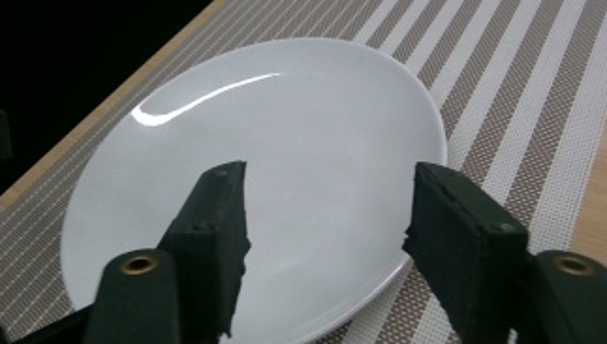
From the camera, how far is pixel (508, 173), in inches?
Around 7.2 inches.
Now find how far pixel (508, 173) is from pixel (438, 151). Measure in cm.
I get 3.4 centimetres.
